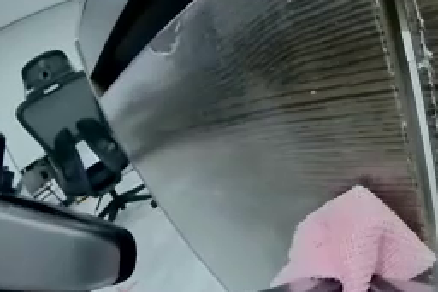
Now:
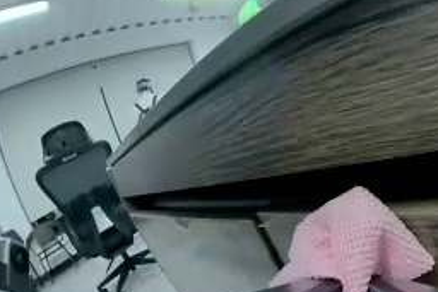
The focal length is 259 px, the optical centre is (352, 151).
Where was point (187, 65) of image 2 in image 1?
out of view
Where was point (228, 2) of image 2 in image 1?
out of view
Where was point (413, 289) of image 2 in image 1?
on the gripper
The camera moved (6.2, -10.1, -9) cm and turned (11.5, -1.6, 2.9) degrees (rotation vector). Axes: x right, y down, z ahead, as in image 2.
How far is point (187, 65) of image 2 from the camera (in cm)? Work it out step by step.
Same point in image 1: out of view, so can't triangulate
Depth ≈ 409.2 cm
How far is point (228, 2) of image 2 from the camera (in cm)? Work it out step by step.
Same point in image 1: out of view, so can't triangulate
Depth ≈ 397.8 cm
